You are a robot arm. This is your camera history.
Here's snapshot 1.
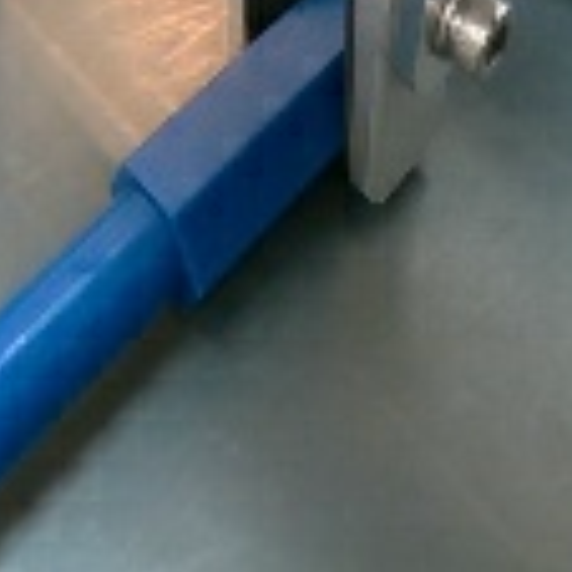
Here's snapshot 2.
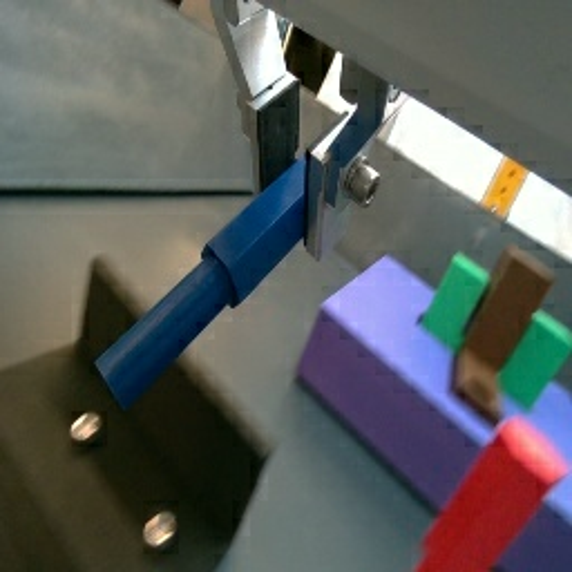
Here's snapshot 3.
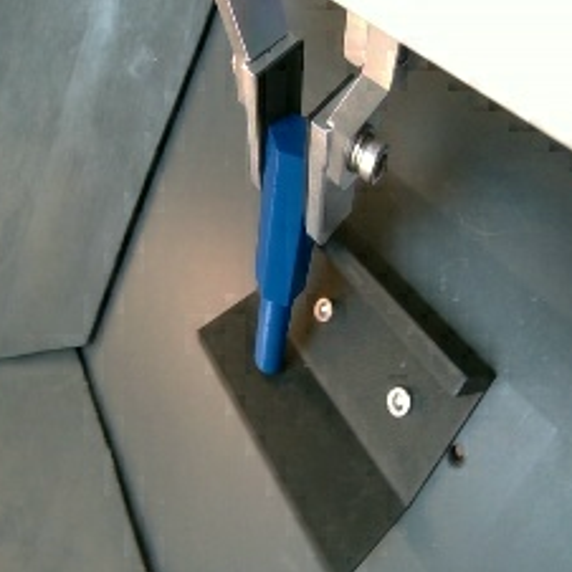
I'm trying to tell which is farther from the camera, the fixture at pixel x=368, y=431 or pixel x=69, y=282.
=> pixel x=69, y=282
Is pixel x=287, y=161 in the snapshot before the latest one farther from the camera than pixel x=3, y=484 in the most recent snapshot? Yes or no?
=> no
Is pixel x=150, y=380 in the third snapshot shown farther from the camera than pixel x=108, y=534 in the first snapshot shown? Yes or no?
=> yes
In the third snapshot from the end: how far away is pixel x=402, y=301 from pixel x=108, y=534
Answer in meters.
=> 0.057
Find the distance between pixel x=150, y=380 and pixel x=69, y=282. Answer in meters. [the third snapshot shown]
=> 0.114
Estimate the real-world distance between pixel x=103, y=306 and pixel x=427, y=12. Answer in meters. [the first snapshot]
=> 0.062
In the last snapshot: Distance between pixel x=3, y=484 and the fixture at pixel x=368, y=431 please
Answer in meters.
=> 0.307
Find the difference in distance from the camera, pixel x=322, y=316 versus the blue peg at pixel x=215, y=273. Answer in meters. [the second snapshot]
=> 0.145
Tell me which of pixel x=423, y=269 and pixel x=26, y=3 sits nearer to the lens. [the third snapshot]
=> pixel x=423, y=269
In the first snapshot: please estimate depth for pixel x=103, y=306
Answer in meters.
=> 0.126
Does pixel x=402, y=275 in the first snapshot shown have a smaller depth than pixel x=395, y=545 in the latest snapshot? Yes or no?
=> yes
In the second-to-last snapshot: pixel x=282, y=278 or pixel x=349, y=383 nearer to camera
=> pixel x=349, y=383
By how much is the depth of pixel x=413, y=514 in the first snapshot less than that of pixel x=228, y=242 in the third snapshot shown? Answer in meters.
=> 0.145
